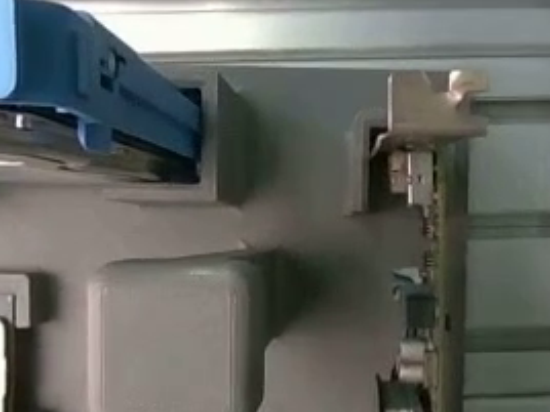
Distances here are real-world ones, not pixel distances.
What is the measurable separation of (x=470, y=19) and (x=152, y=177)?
12.3 centimetres

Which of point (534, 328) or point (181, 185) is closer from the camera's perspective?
point (181, 185)

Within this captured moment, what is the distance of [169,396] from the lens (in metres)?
0.14

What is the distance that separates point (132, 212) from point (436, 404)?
132 mm

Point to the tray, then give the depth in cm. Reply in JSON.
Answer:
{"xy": [284, 195], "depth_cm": 27.8}

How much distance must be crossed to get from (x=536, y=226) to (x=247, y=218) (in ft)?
0.33

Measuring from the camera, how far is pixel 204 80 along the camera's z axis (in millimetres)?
243

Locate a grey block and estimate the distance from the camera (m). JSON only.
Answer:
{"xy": [169, 341], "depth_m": 0.138}

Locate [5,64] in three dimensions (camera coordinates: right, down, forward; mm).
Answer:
(-38, -20, 122)

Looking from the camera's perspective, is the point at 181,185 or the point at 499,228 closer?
the point at 181,185

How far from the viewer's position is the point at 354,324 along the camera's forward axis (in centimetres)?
27.4

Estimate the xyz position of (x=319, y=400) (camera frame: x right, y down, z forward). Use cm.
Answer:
(1.5, 6.7, 27.4)

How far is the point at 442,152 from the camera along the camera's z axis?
194 mm

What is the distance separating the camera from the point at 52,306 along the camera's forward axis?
284 mm

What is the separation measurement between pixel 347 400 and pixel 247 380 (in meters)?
0.14

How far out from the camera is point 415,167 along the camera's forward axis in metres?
0.20

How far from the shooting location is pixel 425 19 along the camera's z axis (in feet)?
0.91

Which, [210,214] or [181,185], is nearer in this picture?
[181,185]

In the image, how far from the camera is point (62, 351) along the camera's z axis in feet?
0.93
